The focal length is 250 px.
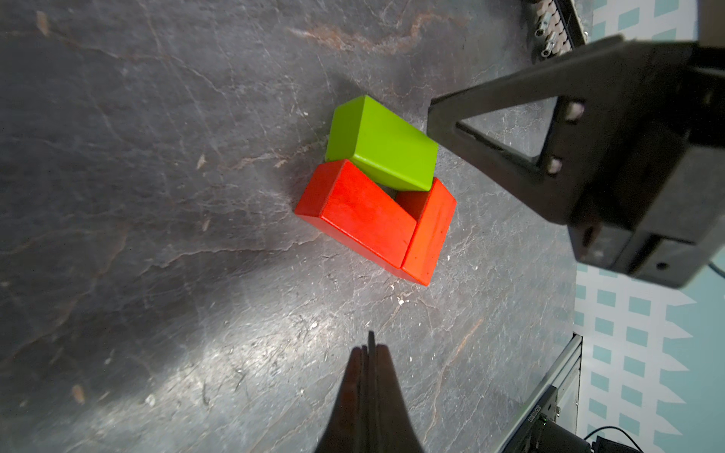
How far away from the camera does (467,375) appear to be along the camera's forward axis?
256 mm

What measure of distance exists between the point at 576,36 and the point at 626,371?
626 mm

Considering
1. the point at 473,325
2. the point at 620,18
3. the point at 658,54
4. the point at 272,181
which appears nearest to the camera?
the point at 658,54

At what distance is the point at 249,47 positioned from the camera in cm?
11.3

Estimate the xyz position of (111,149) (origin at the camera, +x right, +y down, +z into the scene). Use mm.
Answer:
(-89, -23, 88)

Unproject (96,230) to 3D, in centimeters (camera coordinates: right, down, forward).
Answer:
(-9.3, 0.3, 8.7)

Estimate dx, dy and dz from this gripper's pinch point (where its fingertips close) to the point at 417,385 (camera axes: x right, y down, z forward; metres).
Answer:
(0.041, 0.075, 0.109)

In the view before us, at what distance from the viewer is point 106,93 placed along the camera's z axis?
0.087 meters

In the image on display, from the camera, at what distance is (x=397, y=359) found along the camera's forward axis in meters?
0.188

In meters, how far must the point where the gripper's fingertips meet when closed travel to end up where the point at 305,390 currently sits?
0.069

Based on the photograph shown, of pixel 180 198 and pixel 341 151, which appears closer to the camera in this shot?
pixel 180 198

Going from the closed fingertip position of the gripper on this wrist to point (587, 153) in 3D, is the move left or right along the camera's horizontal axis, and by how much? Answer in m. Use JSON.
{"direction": "right", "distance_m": 0.089}

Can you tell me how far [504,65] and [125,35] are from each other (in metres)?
0.305

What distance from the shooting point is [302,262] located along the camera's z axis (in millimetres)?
136

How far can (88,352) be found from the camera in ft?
0.287

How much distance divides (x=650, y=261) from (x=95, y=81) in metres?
0.199

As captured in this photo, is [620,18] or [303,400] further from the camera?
[620,18]

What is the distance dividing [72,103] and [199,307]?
0.079 metres

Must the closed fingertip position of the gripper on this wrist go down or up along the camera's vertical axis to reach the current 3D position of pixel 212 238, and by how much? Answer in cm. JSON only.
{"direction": "up", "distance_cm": 4.3}

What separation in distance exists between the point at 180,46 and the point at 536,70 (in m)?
0.142

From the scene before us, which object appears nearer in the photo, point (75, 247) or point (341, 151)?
point (75, 247)

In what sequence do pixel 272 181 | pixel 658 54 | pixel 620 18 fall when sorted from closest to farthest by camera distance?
pixel 658 54 < pixel 272 181 < pixel 620 18

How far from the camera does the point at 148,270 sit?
3.80 inches

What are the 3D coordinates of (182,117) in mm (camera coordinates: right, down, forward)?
(-73, -38, 100)

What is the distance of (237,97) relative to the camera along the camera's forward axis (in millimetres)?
112

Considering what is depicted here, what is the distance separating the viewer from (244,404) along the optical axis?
12.1 centimetres

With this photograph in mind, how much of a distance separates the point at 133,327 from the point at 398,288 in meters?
0.143
